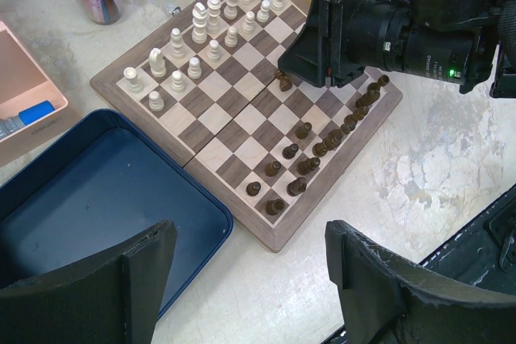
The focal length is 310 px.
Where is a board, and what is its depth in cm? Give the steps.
Location: (224, 125)
Opposite edges: (170, 20), (340, 175)
Apparent size = √((340 - 170)² + (175 - 20)²) = 230 px
True size ≈ 28.4 cm
Depth = focal length × true size / apparent size = 310 × 28.4 / 230 = 38.3 cm
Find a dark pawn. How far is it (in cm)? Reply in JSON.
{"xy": [296, 188], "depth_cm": 34.4}
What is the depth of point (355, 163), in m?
0.42
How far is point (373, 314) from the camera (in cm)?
9.1
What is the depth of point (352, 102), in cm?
41.2
